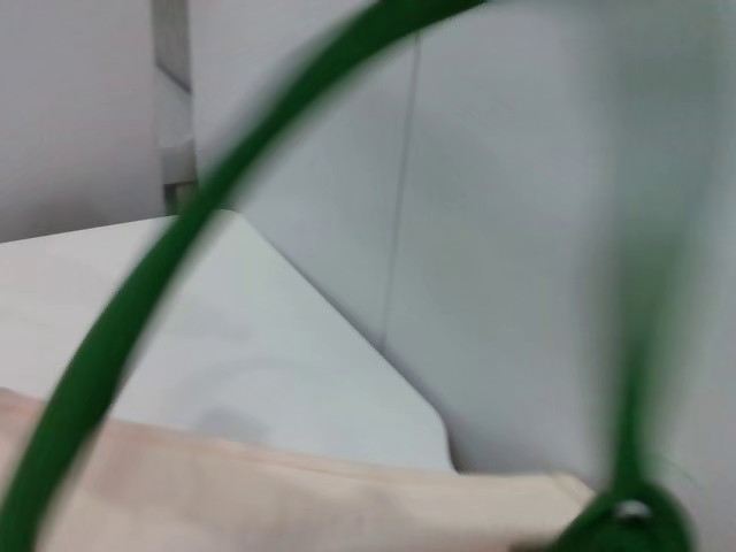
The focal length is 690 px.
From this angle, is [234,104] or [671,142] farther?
[234,104]

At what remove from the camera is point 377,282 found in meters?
0.58

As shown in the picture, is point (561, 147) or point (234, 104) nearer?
point (561, 147)

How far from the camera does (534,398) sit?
43.9 cm

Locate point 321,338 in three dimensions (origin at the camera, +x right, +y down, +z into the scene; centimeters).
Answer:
(-4.7, 5.3, 60.6)

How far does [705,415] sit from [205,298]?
0.45 m

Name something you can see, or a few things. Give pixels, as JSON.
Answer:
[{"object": "green handle", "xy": [138, 322]}]

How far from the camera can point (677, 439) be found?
1.143 feet

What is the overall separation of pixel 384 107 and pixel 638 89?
0.22 meters

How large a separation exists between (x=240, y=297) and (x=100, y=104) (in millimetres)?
330

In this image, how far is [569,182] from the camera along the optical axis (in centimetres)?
37.0

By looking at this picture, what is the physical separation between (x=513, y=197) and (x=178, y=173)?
0.63 metres

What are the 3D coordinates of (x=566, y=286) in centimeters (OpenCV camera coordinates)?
(10.6, 0.5, 38.9)

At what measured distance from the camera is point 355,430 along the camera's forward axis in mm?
512

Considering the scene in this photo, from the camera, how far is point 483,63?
41.0cm

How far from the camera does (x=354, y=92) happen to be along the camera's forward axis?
0.54 metres

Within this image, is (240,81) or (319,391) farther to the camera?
(240,81)

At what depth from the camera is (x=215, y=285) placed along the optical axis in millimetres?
669
